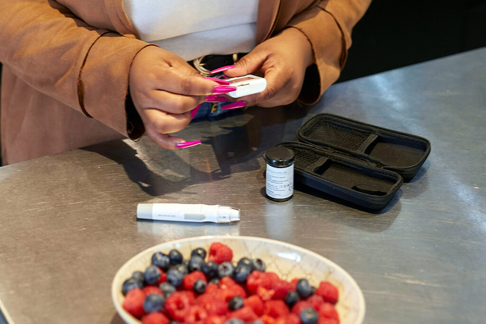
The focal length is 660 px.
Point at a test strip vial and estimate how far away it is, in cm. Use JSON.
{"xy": [279, 173], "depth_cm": 65.9}
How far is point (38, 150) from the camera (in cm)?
83.6
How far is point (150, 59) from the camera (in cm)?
67.1
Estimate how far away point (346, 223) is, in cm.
64.7
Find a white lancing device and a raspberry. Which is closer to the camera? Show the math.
White lancing device: at (187, 212), depth ≈ 64.8 cm
Raspberry: at (179, 304), depth ≈ 53.2 cm
Compare the depths: 53.2 < 64.8
Closer to the camera: raspberry
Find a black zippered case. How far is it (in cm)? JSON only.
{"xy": [355, 159], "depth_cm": 70.8}
